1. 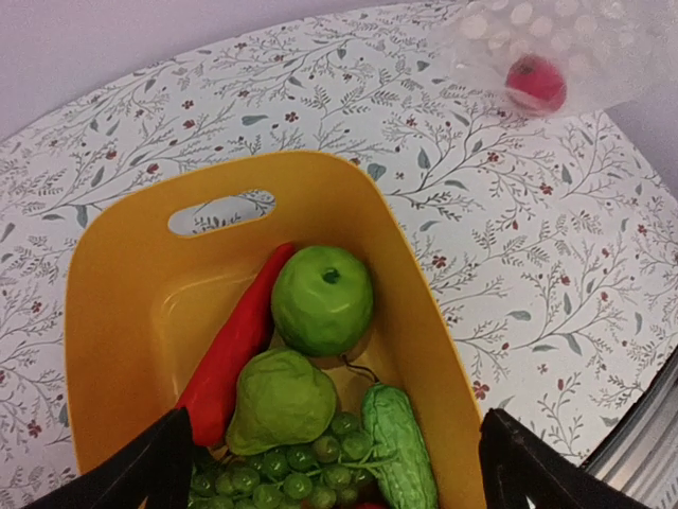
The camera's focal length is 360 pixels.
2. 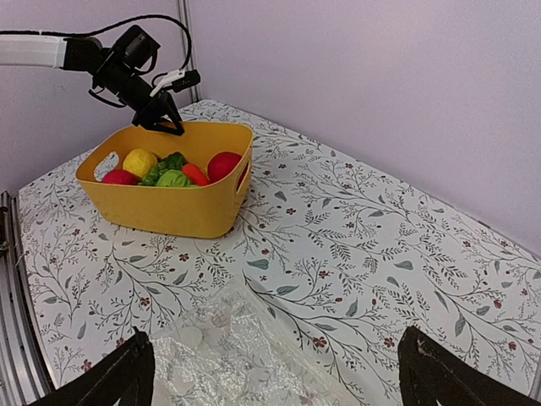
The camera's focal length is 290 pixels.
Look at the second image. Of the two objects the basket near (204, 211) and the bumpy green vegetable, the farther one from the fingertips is the bumpy green vegetable.
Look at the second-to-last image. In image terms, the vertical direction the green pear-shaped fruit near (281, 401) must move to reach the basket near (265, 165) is up.
